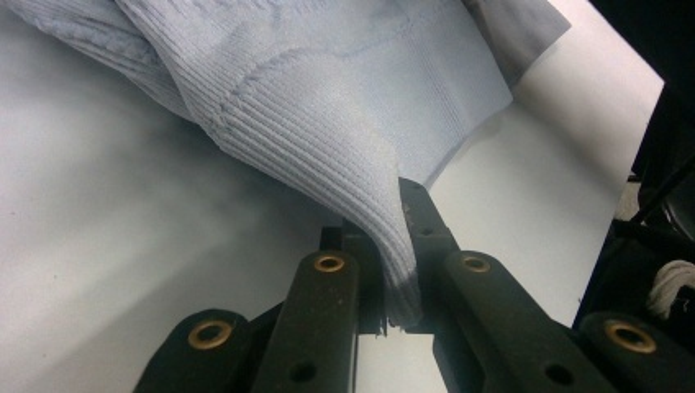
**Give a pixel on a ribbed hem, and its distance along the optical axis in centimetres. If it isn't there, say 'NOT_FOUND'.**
(x=328, y=164), 8.4 centimeters

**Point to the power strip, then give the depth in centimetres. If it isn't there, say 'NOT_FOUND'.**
NOT_FOUND

